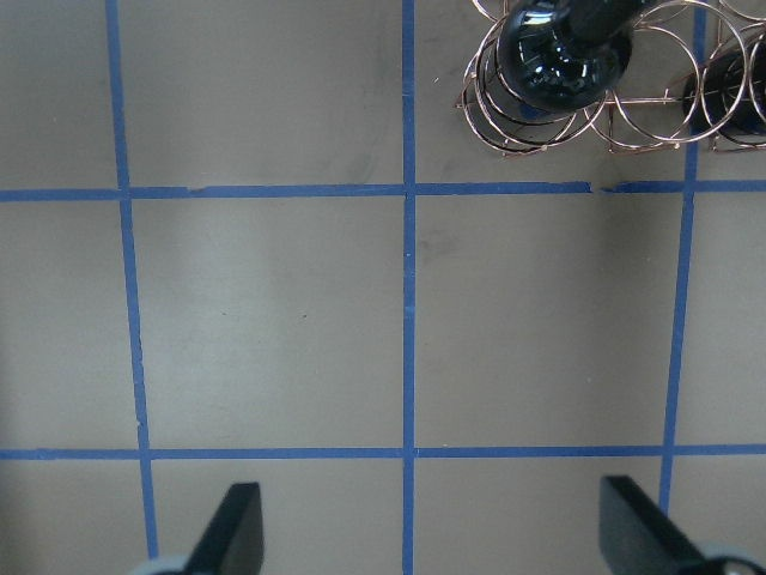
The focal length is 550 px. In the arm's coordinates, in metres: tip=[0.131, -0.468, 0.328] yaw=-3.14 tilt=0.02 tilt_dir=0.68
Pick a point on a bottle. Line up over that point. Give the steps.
Bottle: pixel (565, 50)
Going straight down, the gripper lands at: (407, 312)
Offset right in the image ~ 0.077 m
Offset up in the image ~ 0.163 m
Image right, in the arm's axes = (cos(yaw), sin(yaw)) = (cos(-3.14), sin(-3.14)) = (-1.000, -0.002)
Image up, in the arm's axes = (-sin(yaw), cos(yaw)) = (0.002, -1.000)
Move = offset right * image right + offset up * image up = 0.077 * (-1.000, -0.002) + 0.163 * (0.002, -1.000) = (-0.077, -0.163) m
Target = tip + move = (0.131, -0.468) + (-0.077, -0.163) = (0.054, -0.631) m
Distance to move = sqrt((-0.077)**2 + (-0.163)**2) = 0.180 m
Lined up before moving (within 0.02 m)? 0.180 >= 0.02, so no
